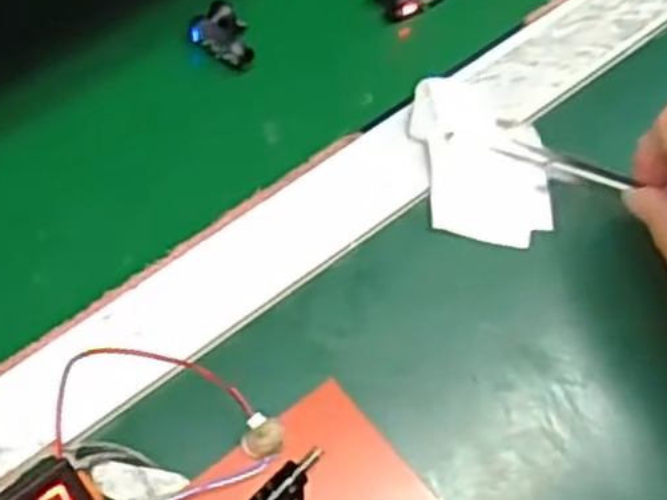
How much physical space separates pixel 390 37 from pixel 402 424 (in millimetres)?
192

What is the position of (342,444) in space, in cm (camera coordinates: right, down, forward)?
(0.3, 7.3, 34.7)

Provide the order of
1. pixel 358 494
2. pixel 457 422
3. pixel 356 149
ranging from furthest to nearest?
pixel 356 149 → pixel 457 422 → pixel 358 494

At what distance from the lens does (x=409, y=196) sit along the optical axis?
416 mm

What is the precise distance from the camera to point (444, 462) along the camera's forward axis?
0.37m

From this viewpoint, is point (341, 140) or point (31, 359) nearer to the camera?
point (31, 359)

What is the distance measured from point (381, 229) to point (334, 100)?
70 mm

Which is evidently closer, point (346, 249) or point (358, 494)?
point (358, 494)

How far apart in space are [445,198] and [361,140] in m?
0.05

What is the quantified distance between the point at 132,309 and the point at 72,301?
2.7 cm

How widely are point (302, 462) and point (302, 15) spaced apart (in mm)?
231

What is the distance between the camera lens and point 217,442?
1.204 ft

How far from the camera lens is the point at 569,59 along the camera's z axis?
0.46 metres

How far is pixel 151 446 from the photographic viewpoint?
361 mm

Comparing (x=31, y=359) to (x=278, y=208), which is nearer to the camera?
(x=31, y=359)

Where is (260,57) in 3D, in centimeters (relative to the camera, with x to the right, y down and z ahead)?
(-3.6, -9.1, 44.9)

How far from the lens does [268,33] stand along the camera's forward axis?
17.98 inches

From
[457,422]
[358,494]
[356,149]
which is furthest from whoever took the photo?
[356,149]

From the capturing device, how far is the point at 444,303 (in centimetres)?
39.9

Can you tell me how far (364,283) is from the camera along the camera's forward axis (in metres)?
0.40

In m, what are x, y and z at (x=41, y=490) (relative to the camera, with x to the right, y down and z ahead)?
(-0.091, 0.075, 0.280)

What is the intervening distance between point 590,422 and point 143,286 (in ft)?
0.62

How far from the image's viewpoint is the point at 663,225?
38.1cm
